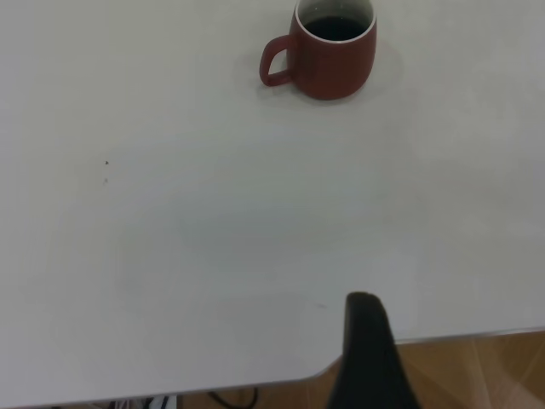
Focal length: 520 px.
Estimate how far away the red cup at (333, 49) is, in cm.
53.9
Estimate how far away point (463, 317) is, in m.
0.47
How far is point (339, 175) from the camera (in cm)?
54.0
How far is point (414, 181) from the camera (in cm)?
53.3
